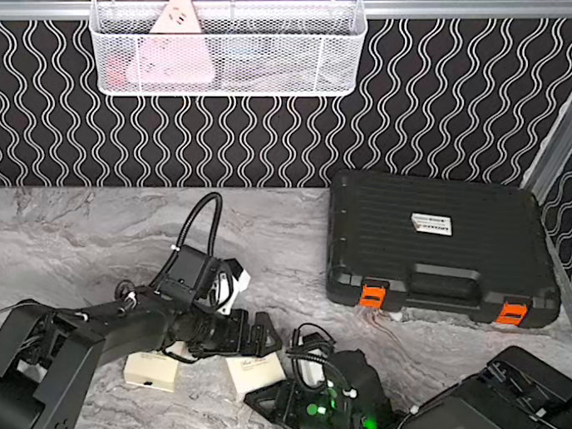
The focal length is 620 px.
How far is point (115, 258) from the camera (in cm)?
112.3
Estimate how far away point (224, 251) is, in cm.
113.7
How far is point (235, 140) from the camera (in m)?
1.193
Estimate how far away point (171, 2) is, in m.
0.901
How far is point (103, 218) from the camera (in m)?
1.194
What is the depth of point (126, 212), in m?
1.199
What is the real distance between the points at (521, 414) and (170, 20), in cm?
68.2
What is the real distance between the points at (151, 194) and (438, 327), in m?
0.585
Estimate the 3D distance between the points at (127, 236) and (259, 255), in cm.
24.9
